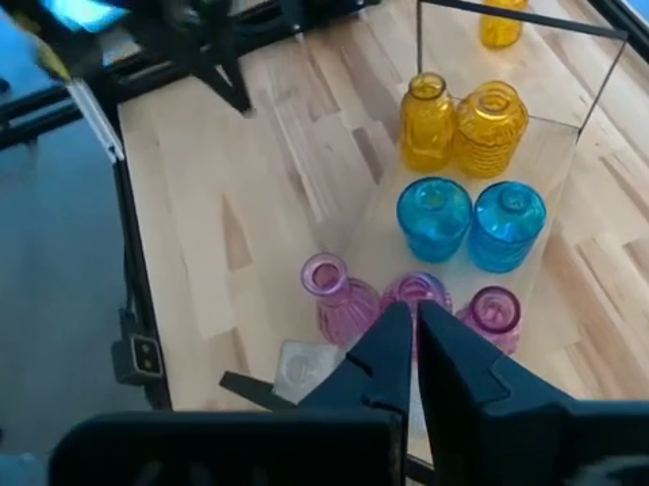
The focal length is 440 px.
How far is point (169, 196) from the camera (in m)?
0.605
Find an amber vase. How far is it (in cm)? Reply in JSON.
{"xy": [499, 29], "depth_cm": 60.9}
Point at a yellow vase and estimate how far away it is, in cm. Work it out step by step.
Position in the image: (426, 103)
Endpoints: (402, 122), (454, 122)
Apparent span = 454 - 402 = 52 px
Physical span: about 5.5 cm
Distance = focal length * physical span / apparent span = 440 * 5.5 / 52 = 46.5 cm
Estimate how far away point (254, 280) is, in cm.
53.9
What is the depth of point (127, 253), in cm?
57.7
